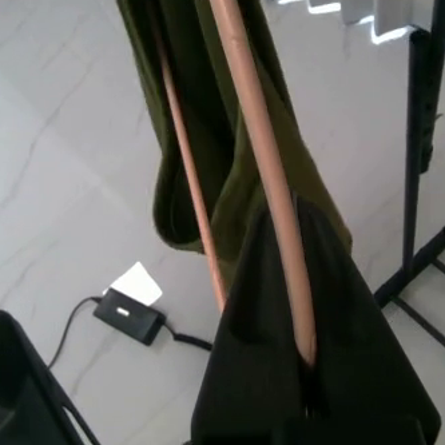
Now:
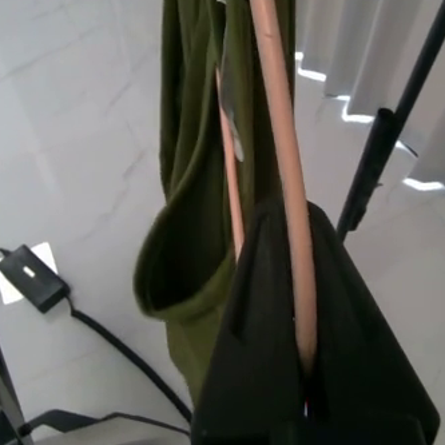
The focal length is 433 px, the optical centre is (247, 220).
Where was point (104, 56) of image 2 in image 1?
[118, 77]
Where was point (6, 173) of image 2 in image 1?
[71, 224]
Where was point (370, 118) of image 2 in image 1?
[404, 31]
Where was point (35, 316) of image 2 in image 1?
[142, 350]
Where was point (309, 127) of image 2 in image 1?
[341, 66]
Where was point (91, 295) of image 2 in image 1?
[185, 315]
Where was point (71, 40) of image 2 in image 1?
[83, 74]
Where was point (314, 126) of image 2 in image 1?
[346, 62]
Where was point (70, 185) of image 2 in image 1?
[130, 215]
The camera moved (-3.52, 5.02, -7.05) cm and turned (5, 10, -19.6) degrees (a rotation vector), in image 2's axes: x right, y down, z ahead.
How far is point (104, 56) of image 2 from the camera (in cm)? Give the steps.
Same point in image 1: (118, 77)
Lens distortion: small
With the camera's turn undone = (118, 77) rotated by (-5, -10, 19.6) degrees = (90, 62)
Disparity in x = 90 - 104 = -14 px
Pixels from centre = 90 - 247 = -157 px
Depth = (focal length * move right - pixels from centre * move ahead) / disparity = (433 * (-3.52) - (-157) * (-7.05)) / (-14) = (-1524.16 - 1106.85) / (-14) = -2631.01 / (-14) = 187.9 cm
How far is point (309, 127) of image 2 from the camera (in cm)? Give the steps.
Same point in image 1: (341, 66)
Lens distortion: small
With the camera's turn undone = (341, 66) rotated by (-5, -10, 19.6) degrees = (301, 136)
Disparity in y = 136 - 127 = 9 px, too small to triangulate
Depth by eye ~ 173.2 cm
